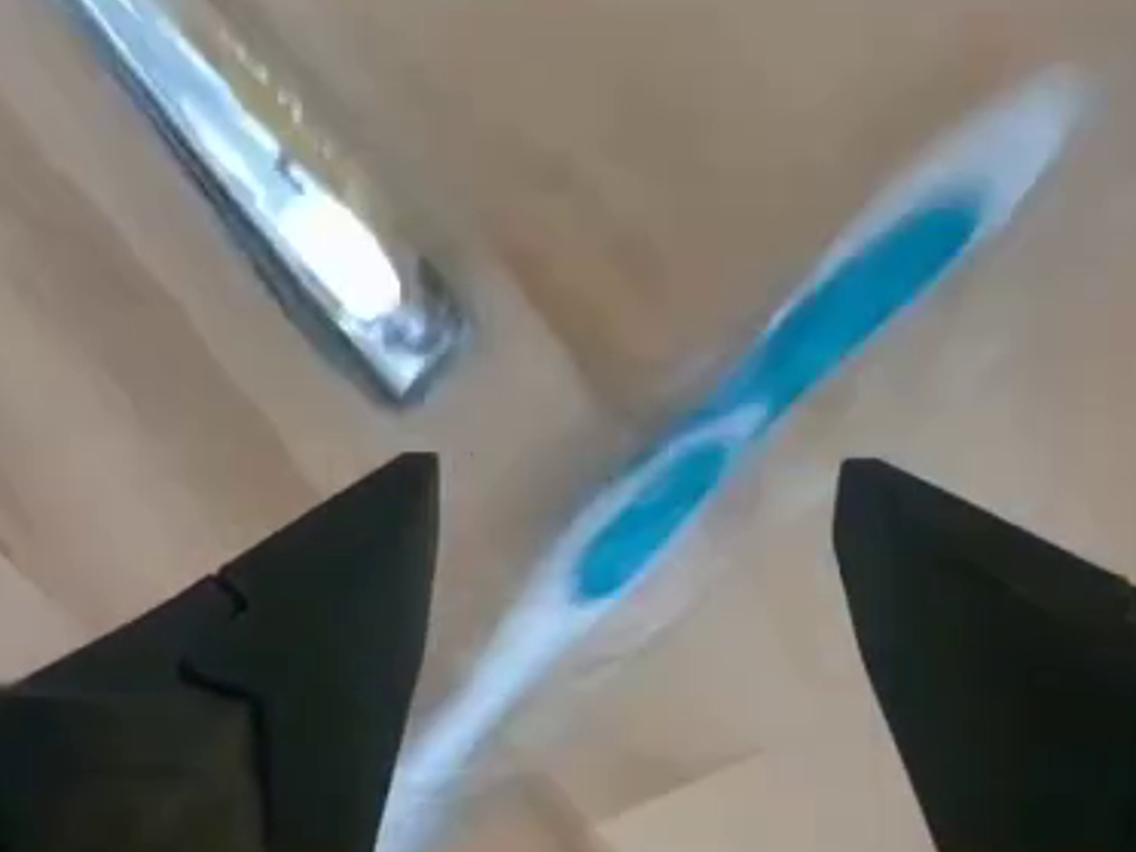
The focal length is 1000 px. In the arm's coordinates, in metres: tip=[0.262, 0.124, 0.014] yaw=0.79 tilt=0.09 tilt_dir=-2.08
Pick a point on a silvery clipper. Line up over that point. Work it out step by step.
Silvery clipper: at (209, 87)
Spot straight below the gripper: (658, 386)
Gap right in the picture ≈ -0.054 m
Gap up in the picture ≈ 0.041 m
Picture right, in the arm's axes = (cos(yaw), sin(yaw)) = (cos(0.79), sin(0.79)) = (0.704, 0.710)
Picture up, in the arm's axes = (-sin(yaw), cos(yaw)) = (-0.710, 0.704)
Move = gap right * picture right + gap up * picture up = -0.054 * (0.704, 0.710) + 0.041 * (-0.710, 0.704) = (-0.067, -0.009) m
Goal = tip + move = (0.262, 0.124) + (-0.067, -0.009) = (0.195, 0.115) m
Length of the move = sqrt((-0.067)^2 + (-0.009)^2) = 0.068 m
Already lined up (within 0.02 m)? 0.068 >= 0.02, so no
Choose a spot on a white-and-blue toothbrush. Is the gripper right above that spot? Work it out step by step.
White-and-blue toothbrush: at (771, 392)
Spot straight below the gripper: (658, 386)
Gap right in the picture ≈ 0.016 m
Gap up in the picture ≈ 0.001 m
Picture right, in the arm's axes = (cos(yaw), sin(yaw)) = (cos(0.79), sin(0.79)) = (0.704, 0.710)
Picture up, in the arm's axes = (-sin(yaw), cos(yaw)) = (-0.710, 0.704)
Move = gap right * picture right + gap up * picture up = 0.016 * (0.704, 0.710) + 0.001 * (-0.710, 0.704) = (0.011, 0.012) m
Goal = tip + move = (0.262, 0.124) + (0.011, 0.012) = (0.273, 0.136) m
Length of the move = sqrt(0.011^2 + 0.012^2) = 0.016 m
Lined up (within 0.02 m)? 0.016 < 0.02, so yes
